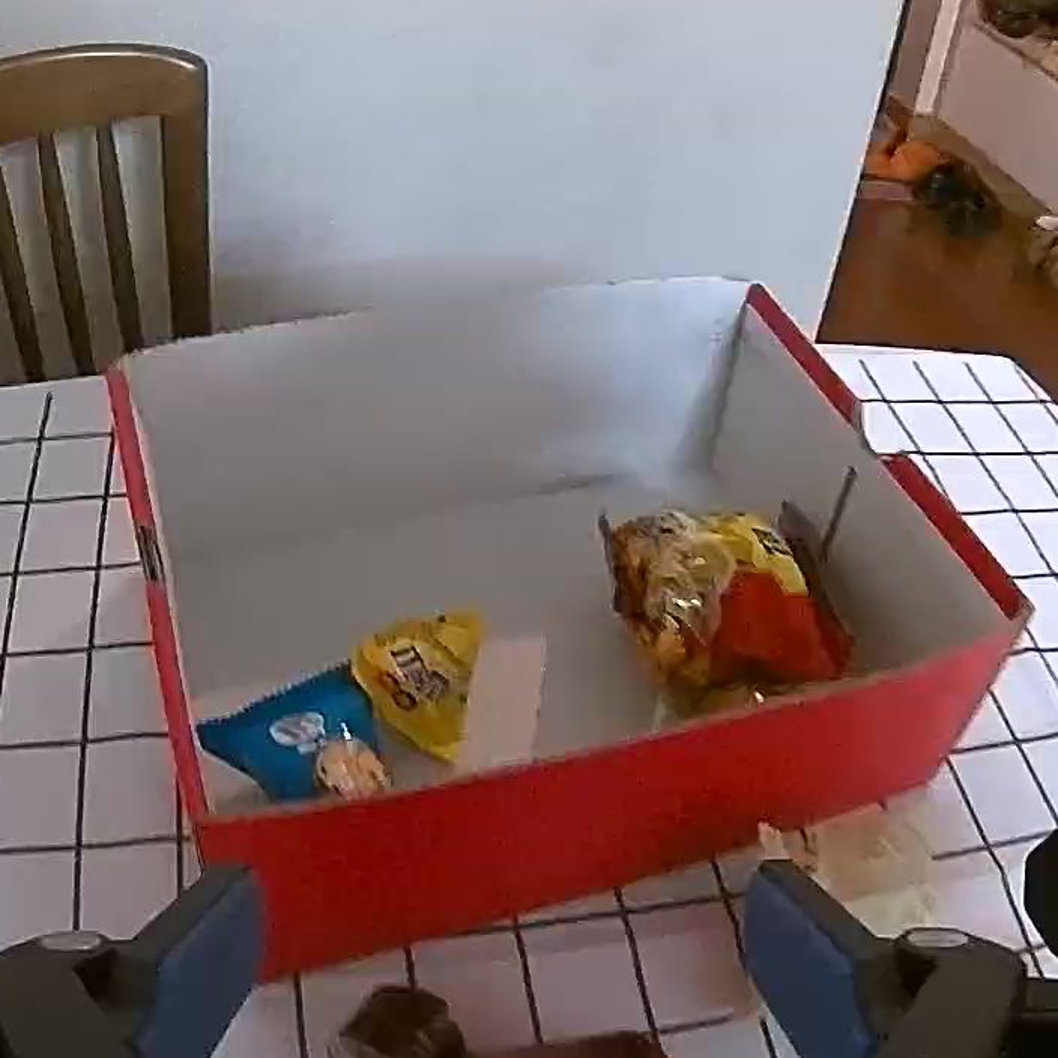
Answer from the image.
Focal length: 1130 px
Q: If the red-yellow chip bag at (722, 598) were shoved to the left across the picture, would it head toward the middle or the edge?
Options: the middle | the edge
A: the middle
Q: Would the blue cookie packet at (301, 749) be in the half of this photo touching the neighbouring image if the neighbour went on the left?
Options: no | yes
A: yes
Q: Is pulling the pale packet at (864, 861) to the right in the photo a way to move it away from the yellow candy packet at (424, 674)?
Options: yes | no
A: yes
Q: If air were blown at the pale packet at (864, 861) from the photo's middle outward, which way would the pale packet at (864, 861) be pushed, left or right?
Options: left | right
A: right
